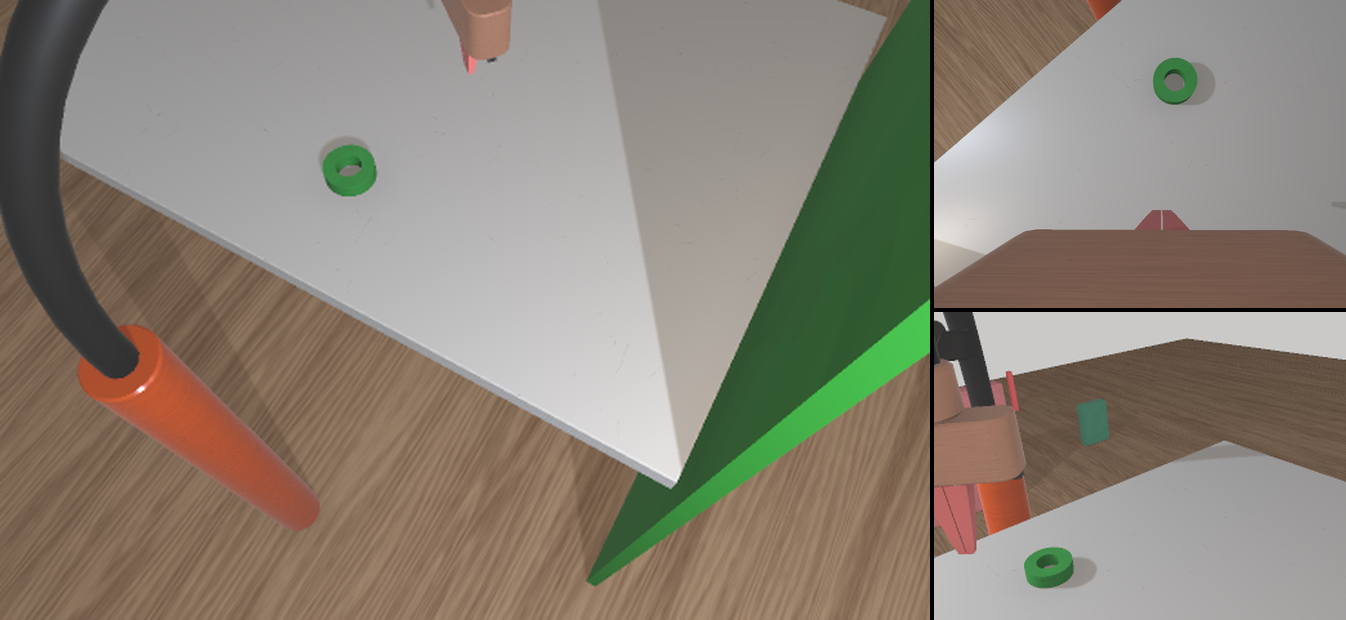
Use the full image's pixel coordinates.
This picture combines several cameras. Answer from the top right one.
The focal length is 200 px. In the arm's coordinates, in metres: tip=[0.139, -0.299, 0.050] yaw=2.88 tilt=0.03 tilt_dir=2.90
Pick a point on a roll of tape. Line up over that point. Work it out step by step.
Roll of tape: at (1179, 70)
Spot straight below the gripper: (1159, 180)
Offset right in the image ≈ 0.032 m
Offset up in the image ≈ 0.165 m
Image right, in the arm's axes = (cos(yaw), sin(yaw)) = (cos(2.88), sin(2.88)) = (-0.966, 0.259)
Image up, in the arm's axes = (-sin(yaw), cos(yaw)) = (-0.259, -0.966)
Move = offset right * image right + offset up * image up = 0.032 * (-0.966, 0.259) + 0.165 * (-0.259, -0.966) = (-0.074, -0.151) m
Target = tip + move = (0.139, -0.299) + (-0.074, -0.151) = (0.065, -0.450) m
Distance to move = sqrt((-0.074)^2 + (-0.151)^2) = 0.168 m
Lined up before moving (within 0.02 m)? 0.168 >= 0.02, so no
